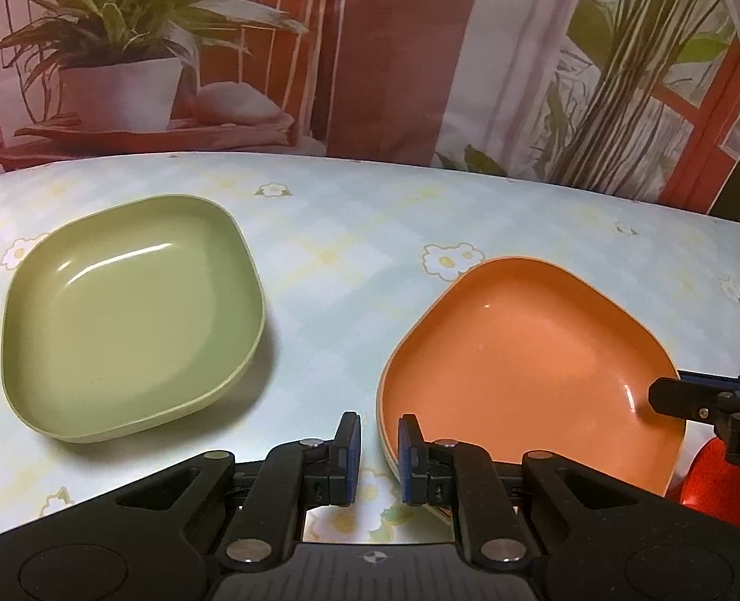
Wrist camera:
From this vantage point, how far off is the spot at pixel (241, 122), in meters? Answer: 0.41 m.
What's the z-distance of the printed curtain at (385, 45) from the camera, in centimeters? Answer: 35 cm.
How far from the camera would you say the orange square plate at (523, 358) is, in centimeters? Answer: 21 cm.
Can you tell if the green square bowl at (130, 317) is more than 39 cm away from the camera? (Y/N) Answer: N.
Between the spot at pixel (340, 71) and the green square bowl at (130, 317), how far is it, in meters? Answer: 0.29 m.
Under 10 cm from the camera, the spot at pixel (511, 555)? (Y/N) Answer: Y.
